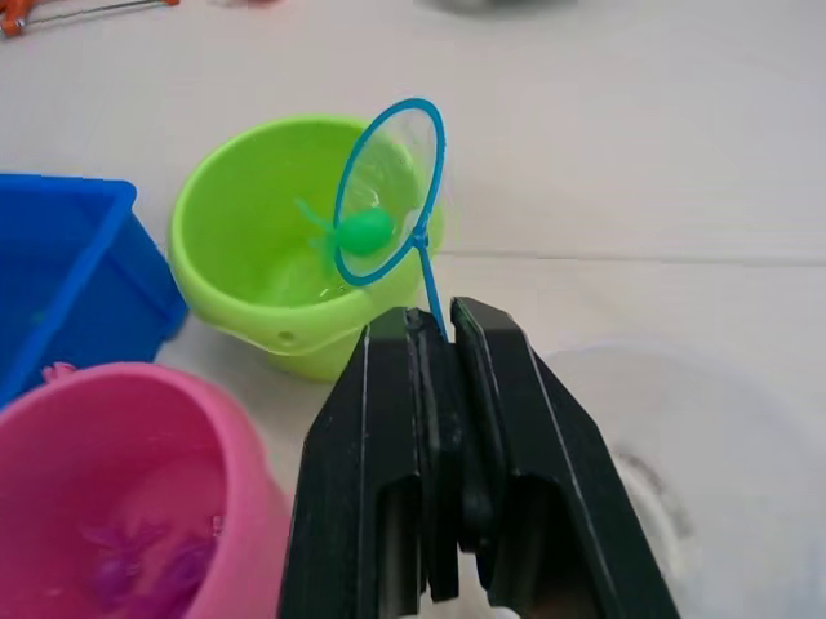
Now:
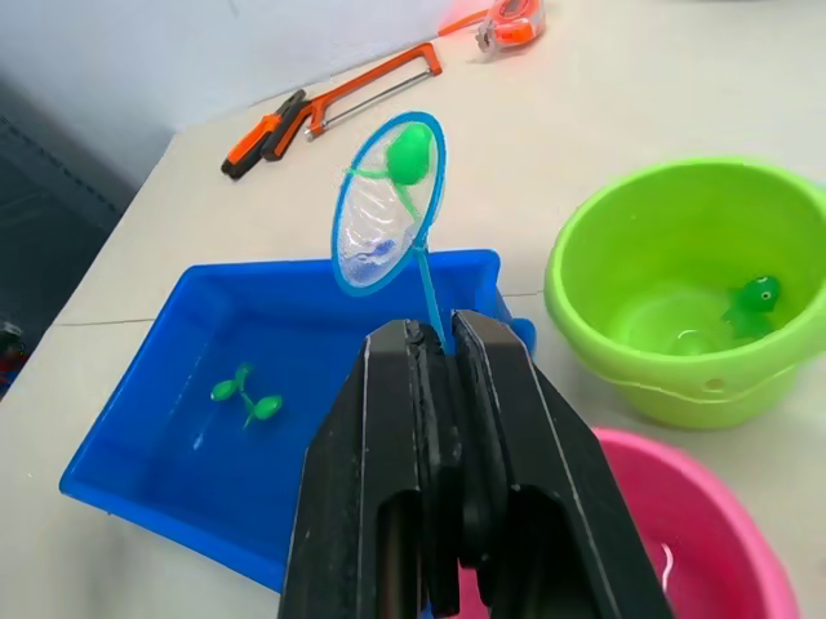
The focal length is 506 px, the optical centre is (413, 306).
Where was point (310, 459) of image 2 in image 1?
on the gripper
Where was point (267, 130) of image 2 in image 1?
out of view
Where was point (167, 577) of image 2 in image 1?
out of view
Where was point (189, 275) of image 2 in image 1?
out of view
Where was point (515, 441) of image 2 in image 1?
on the gripper
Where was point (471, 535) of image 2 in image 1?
on the gripper
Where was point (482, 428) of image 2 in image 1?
on the gripper
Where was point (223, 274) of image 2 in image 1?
out of view
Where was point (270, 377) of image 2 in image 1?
out of view
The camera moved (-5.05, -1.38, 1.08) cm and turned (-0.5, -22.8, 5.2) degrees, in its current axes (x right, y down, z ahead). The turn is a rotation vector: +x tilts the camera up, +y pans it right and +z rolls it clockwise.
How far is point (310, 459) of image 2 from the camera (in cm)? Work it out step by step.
Match in image 1: it moves with the camera, so can't triangulate
Depth by eye ~ 6.1 cm
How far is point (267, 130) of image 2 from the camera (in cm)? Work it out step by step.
Match in image 1: out of view, so can't triangulate
Depth by eye ~ 65.0 cm
